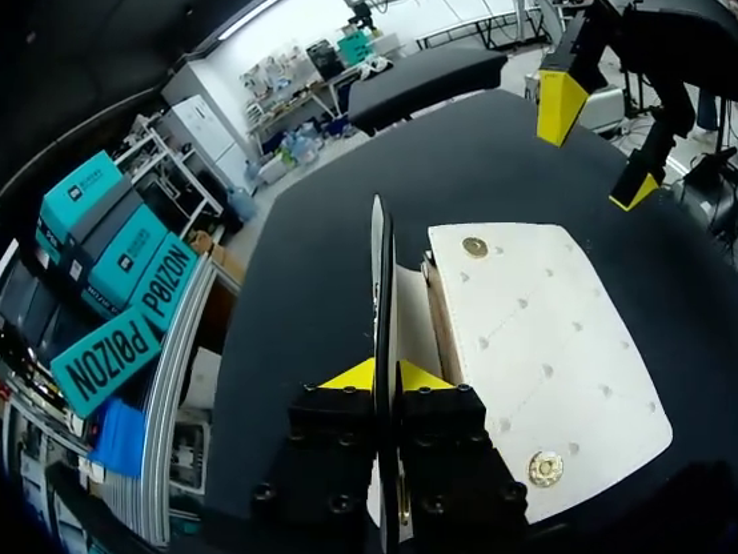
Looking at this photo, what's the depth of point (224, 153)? 3.64m.
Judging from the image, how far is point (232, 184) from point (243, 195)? 0.41m.
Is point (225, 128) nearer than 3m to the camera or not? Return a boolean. False
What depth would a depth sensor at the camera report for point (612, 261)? 0.20m.
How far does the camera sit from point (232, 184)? 3.52m.
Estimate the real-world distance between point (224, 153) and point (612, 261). 4.63m.
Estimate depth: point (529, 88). 1.57m.
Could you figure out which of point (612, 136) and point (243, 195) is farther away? Point (243, 195).
